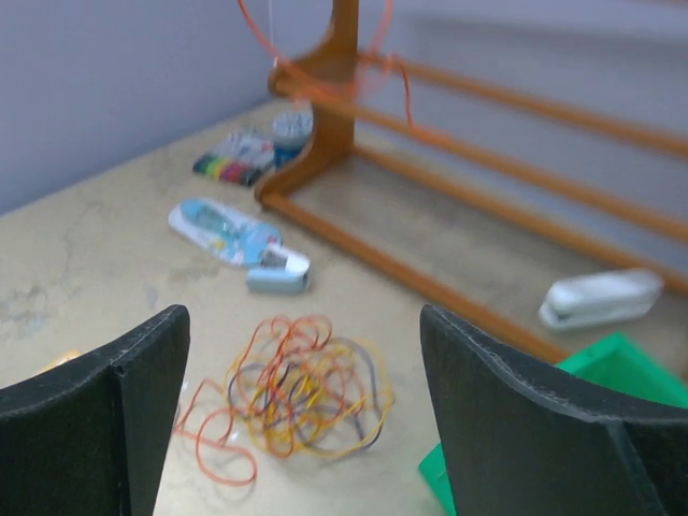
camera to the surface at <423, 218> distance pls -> 601 mm
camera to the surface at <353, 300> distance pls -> 500 mm
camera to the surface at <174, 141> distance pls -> 802 mm
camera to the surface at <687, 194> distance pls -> 463 mm
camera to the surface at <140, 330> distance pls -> 114 mm
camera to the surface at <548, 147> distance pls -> 546 mm
